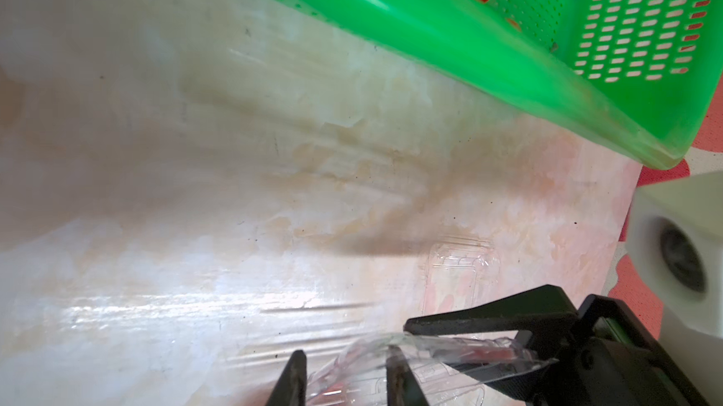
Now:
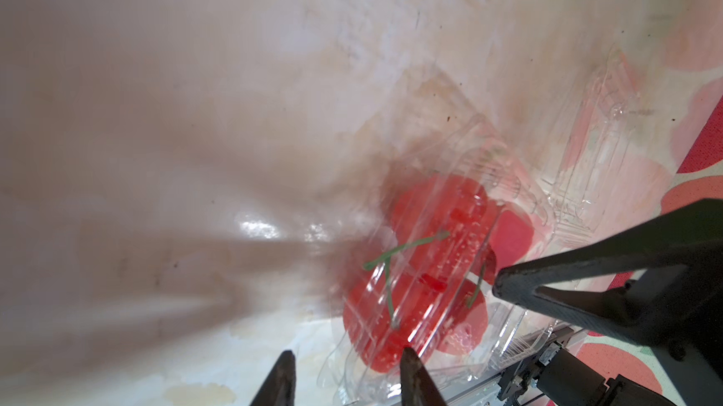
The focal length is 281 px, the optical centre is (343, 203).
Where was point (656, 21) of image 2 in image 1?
[495, 191]
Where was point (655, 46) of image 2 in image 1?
[507, 202]
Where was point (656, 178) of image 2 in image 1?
[586, 264]
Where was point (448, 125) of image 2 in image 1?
[278, 360]
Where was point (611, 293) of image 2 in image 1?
moved
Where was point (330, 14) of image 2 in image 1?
[139, 362]
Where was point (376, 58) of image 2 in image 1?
[187, 362]
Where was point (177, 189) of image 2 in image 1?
out of view
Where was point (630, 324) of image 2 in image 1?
moved
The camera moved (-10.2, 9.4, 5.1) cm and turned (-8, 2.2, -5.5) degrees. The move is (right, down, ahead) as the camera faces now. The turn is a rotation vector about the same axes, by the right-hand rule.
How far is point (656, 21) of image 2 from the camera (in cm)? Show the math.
Same point in image 1: (495, 191)
Lens distortion: small, but non-square pixels can throw off triangulation
Estimated depth ≈ 20.9 cm
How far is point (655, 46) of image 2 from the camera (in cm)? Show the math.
Same point in image 1: (507, 202)
Lens distortion: small, but non-square pixels can throw off triangulation
Estimated depth ≈ 22.6 cm
